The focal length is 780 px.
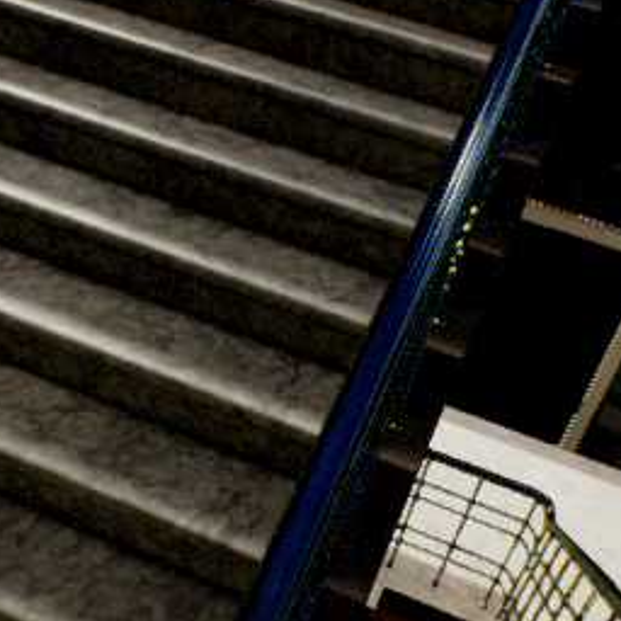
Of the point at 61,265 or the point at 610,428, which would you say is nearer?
the point at 61,265

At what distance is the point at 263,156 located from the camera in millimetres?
2473

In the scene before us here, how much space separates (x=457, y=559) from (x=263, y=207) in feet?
11.3

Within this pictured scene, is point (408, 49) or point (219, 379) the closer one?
point (219, 379)

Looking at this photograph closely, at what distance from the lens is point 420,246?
1.26 meters

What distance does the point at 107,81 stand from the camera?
273 centimetres

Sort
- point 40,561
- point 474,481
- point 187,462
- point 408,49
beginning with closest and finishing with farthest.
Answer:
point 40,561
point 187,462
point 408,49
point 474,481

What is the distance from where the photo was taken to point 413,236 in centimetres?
128

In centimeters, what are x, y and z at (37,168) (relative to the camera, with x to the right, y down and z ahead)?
(-85, -42, 251)

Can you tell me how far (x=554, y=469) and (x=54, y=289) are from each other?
4849 mm

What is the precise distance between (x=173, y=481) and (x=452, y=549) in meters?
3.12

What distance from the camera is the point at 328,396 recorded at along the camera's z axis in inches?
80.5

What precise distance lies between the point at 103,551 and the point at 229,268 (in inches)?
32.7

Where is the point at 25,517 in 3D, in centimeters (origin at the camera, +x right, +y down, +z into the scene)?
(-73, 54, 193)

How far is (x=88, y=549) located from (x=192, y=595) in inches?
11.6

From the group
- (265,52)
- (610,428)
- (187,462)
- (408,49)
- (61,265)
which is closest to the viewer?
(187,462)

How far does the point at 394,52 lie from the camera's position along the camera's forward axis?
105 inches

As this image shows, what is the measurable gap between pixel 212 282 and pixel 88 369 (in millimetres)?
411

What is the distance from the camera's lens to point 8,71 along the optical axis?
8.81ft

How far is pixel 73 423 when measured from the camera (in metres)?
2.02

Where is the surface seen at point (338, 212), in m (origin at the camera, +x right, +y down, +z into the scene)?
(0.08, -0.26, 2.27)

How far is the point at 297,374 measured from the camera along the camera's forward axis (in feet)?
6.91

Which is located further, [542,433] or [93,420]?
[542,433]
